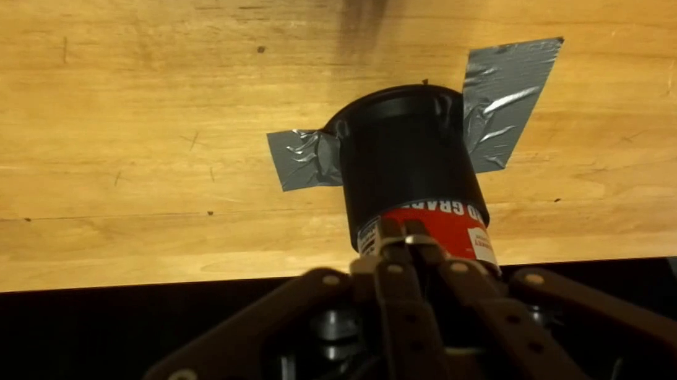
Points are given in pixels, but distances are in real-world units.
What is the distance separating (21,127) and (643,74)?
14.26 inches

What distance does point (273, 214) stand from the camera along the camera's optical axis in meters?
0.370

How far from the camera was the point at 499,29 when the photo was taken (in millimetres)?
232

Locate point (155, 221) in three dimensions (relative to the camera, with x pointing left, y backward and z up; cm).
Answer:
(14.7, -35.8, -2.5)

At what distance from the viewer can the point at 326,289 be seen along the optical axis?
0.116 m

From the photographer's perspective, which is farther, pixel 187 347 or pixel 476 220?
pixel 476 220

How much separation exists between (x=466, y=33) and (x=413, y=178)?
0.078 metres

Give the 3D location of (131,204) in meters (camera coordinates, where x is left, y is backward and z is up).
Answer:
(0.154, -0.332, -0.011)

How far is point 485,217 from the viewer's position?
256mm

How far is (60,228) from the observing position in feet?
1.147

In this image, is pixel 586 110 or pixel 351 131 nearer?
pixel 351 131

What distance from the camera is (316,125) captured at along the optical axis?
0.918ft

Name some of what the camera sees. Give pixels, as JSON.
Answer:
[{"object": "pale band", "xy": [409, 239]}]

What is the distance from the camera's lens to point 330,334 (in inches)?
4.78

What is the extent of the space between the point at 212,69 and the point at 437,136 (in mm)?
128

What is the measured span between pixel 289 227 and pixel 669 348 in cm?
31.5

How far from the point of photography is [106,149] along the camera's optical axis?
275 millimetres

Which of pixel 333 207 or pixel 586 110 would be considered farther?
pixel 333 207
